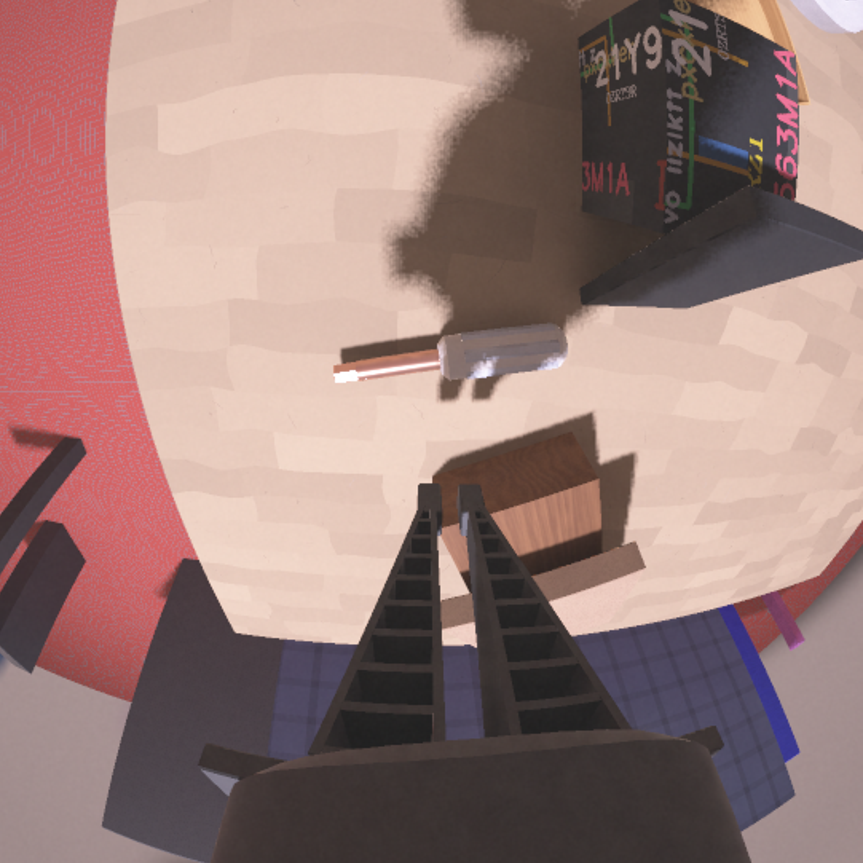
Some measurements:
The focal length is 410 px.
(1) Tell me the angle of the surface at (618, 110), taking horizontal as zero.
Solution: 90 deg
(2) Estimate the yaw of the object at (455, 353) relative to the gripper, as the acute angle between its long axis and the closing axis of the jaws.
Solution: 8 deg
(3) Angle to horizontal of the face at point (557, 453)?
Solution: 90 deg
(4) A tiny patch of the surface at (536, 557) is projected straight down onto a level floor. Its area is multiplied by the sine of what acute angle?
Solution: 90 deg
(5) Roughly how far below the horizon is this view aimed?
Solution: 56 deg
